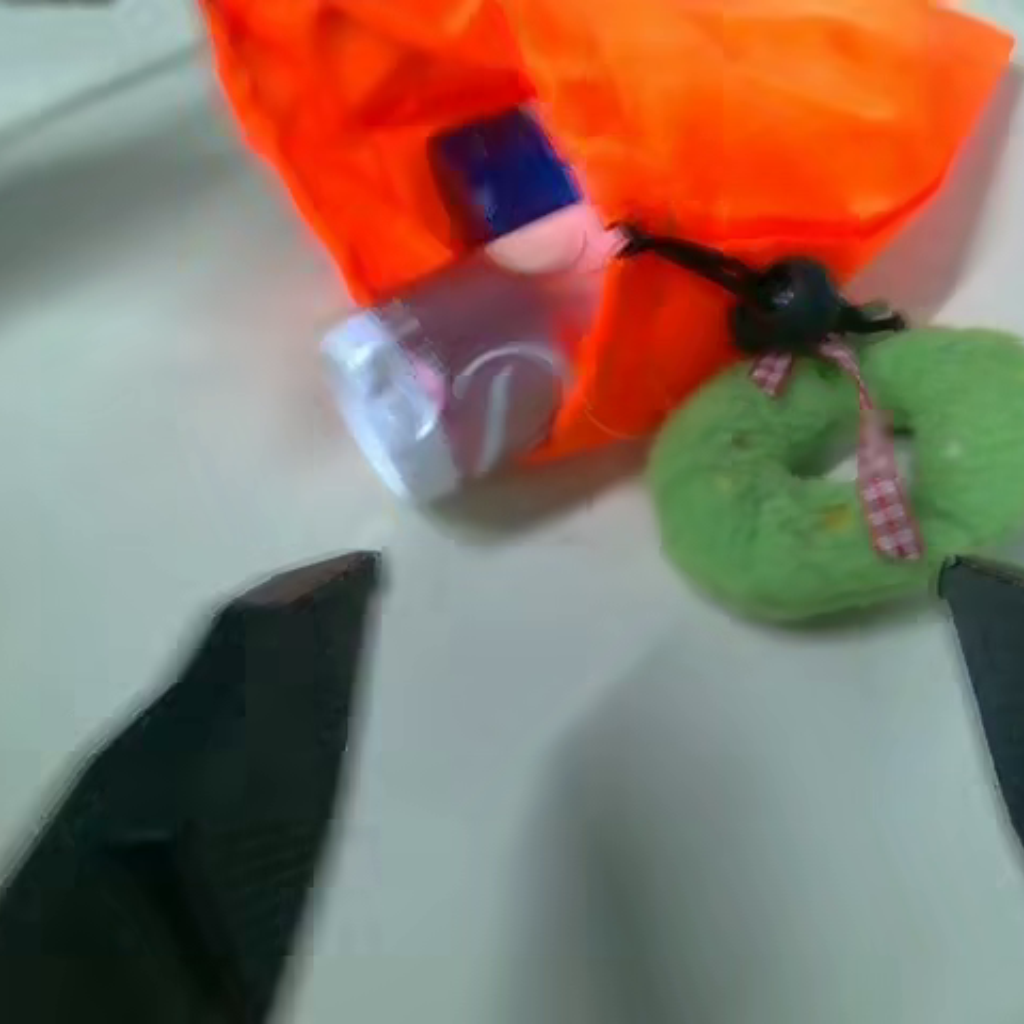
10 centimetres: is the white tube at (442, 389) wider than that?

no

Looking at this photo, what's the depth of the white tube at (442, 389) (centimeters)? Write numbers in words.

fifteen centimetres

